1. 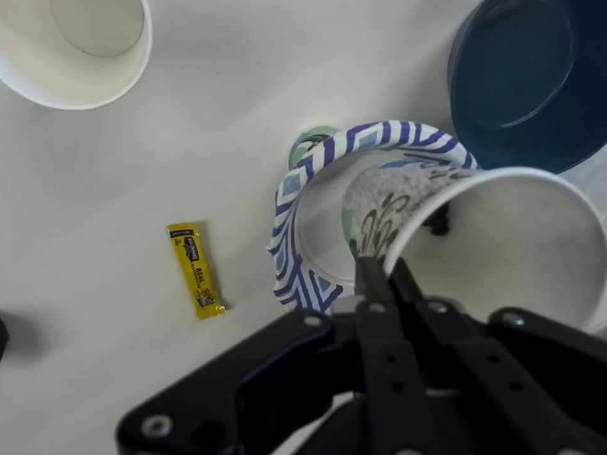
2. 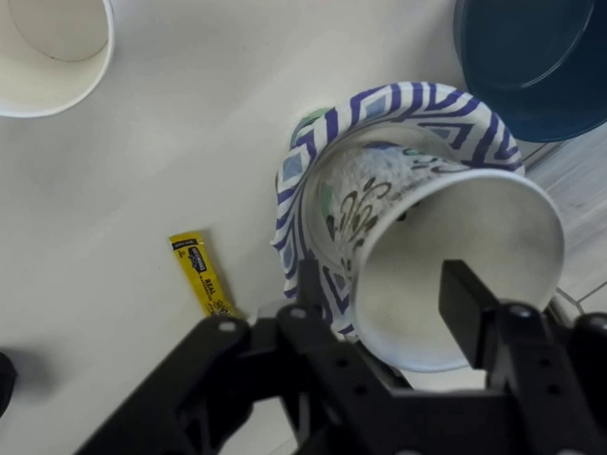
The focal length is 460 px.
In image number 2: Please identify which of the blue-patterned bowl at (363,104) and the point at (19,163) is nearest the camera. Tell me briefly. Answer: The closer one is the blue-patterned bowl at (363,104).
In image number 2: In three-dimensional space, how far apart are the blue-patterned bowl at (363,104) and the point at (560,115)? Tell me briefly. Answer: About 23.4 centimetres, straight-line.
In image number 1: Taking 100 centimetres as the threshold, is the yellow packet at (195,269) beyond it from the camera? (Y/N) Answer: N
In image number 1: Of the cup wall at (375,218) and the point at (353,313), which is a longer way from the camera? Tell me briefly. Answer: The cup wall at (375,218).
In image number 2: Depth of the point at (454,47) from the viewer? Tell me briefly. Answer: About 37.3 centimetres from the camera.
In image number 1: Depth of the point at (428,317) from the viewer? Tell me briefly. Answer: 12.4 centimetres from the camera.
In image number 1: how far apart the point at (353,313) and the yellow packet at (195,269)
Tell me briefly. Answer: That's roughly 33.1 centimetres.
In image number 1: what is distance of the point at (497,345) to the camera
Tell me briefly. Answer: I'd say 10.3 centimetres.
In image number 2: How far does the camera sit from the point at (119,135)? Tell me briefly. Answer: That's 34.5 centimetres.
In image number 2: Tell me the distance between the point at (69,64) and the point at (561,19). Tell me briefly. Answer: Somewhere around 37.8 centimetres.
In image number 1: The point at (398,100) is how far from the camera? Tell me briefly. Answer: Roughly 40.9 centimetres from the viewpoint.
